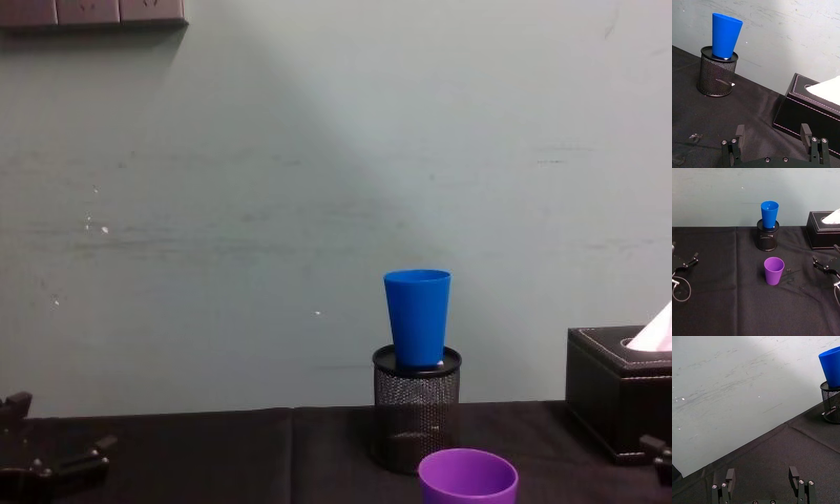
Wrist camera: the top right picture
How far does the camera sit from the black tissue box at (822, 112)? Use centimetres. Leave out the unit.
24.8

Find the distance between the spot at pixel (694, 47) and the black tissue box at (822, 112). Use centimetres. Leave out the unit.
82.0

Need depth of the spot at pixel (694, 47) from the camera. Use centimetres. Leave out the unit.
84.6

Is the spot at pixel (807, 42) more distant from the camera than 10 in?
yes

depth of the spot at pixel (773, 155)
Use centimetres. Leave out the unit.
23.9

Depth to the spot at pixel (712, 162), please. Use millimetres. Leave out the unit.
203

